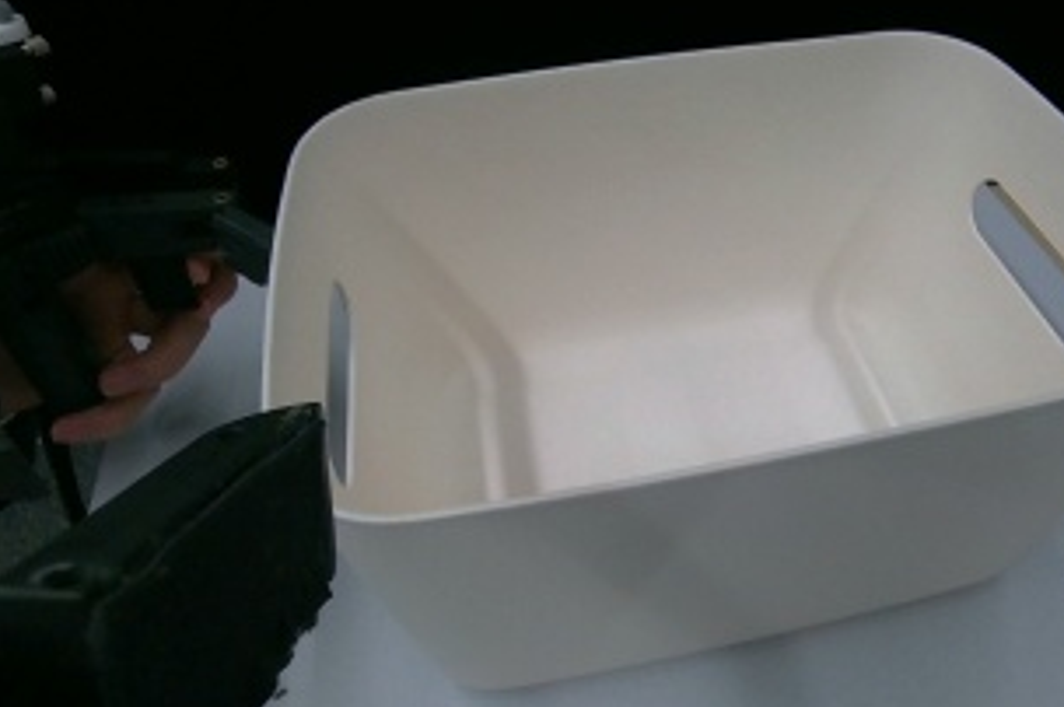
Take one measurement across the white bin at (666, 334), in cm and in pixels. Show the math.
Real span: about 22.0 cm
Opposite edges: (703, 53), (788, 628)
Span in pixels = sqrt((788 - 703)^2 + (628 - 53)^2) = 581 px
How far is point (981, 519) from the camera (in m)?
0.24
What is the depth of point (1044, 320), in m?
0.29
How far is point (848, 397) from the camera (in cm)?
37.4
